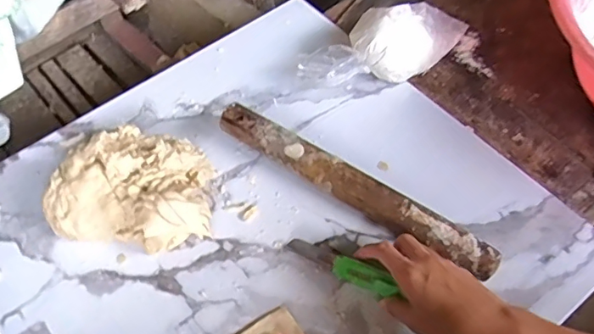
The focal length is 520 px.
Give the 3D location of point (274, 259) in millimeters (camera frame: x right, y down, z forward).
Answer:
(-22, 89, 501)

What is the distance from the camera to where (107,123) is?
0.605 m

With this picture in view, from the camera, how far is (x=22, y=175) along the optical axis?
57.1 cm

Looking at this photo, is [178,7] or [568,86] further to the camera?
[178,7]

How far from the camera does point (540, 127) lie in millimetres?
565

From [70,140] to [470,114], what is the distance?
1.493ft

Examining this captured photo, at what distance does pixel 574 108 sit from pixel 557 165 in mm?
69

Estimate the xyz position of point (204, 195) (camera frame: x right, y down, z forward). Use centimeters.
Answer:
(-9.6, 3.0, 54.4)

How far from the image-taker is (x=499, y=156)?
55.5 centimetres

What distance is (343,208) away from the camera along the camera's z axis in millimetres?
522

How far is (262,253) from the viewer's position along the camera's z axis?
1.658ft

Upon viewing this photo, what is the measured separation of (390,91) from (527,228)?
21.4 centimetres

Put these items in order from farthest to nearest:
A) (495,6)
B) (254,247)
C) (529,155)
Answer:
(495,6) > (529,155) > (254,247)

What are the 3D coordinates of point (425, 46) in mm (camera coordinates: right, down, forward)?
(145, -136, 589)

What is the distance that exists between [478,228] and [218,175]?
0.887ft

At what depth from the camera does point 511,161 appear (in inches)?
21.57

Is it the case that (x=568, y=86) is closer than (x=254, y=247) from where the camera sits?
No

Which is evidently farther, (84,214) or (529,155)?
(529,155)

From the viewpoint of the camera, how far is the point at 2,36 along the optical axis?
89.6cm

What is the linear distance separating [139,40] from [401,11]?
748 millimetres

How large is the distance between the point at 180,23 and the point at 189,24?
47mm

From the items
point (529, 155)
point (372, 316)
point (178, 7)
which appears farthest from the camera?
point (178, 7)

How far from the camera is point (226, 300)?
1.584ft
